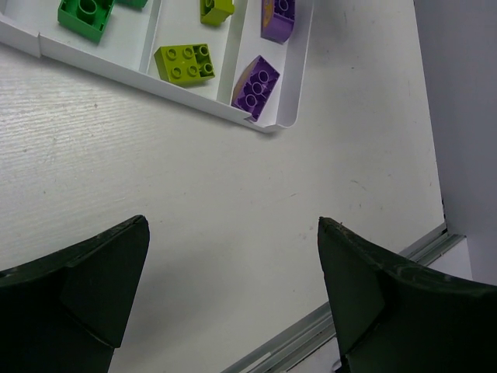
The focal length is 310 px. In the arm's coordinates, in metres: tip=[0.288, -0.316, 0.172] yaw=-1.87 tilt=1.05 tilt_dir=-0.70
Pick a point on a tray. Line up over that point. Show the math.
Tray: at (155, 84)
Going straight down, the gripper lands at: (142, 213)
Error right in the image ≈ 0.001 m
Error up in the image ≈ 0.110 m
Image right, in the arm's axes = (cos(yaw), sin(yaw)) = (cos(-1.87), sin(-1.87)) = (-0.295, -0.956)
Image up, in the arm's axes = (-sin(yaw), cos(yaw)) = (0.956, -0.295)
Move = error right × image right + error up × image up = 0.001 × (-0.295, -0.956) + 0.110 × (0.956, -0.295) = (0.105, -0.033) m
Target = tip + move = (0.288, -0.316) + (0.105, -0.033) = (0.393, -0.349) m
Length of the move = √(0.105² + (-0.033)²) = 0.110 m
Lined up to begin with (within 0.02 m)? 0.110 ≥ 0.02, so no
